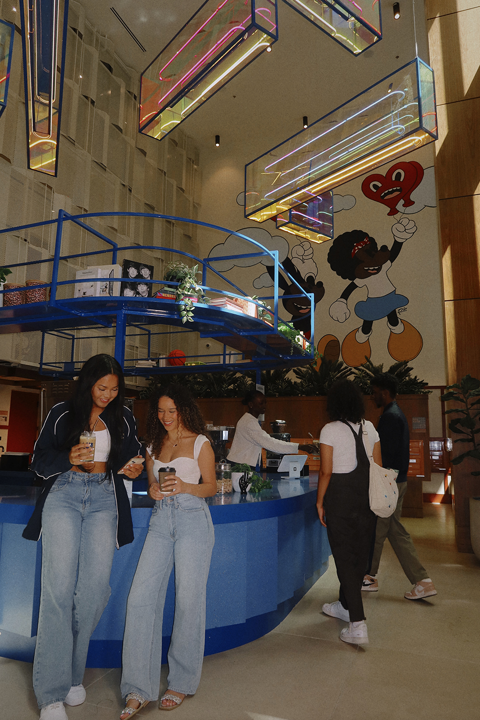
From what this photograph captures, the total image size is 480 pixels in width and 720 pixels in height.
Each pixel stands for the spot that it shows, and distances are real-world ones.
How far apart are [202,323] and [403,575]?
3244mm

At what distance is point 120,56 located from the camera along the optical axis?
1264 centimetres

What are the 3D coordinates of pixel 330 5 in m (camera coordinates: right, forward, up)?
(0.86, 4.78, 3.37)

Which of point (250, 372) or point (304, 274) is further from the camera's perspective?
point (304, 274)

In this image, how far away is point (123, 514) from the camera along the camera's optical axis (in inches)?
106

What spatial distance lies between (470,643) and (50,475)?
299 centimetres

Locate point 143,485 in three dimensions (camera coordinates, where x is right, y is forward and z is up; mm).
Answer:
(-691, 3584, -894)

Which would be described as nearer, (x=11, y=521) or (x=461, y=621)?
(x=11, y=521)

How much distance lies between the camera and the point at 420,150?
1291 cm

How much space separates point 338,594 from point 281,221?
5.54 m

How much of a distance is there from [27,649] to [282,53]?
12.8 meters

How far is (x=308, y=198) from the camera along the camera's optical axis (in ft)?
24.5

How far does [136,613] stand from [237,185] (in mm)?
14473

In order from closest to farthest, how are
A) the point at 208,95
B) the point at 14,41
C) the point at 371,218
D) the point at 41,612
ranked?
the point at 41,612 < the point at 208,95 < the point at 14,41 < the point at 371,218

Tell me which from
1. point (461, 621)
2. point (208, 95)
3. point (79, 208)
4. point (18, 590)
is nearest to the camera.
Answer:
point (18, 590)

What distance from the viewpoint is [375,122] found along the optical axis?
633 cm

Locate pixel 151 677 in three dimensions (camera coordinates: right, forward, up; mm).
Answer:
(-444, 2525, -1599)

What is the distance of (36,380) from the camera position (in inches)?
426

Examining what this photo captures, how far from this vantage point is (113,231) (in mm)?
12242

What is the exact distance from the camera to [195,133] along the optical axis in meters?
15.3

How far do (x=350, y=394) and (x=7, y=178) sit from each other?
834 centimetres

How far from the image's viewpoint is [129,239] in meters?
12.8

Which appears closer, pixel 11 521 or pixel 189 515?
pixel 189 515
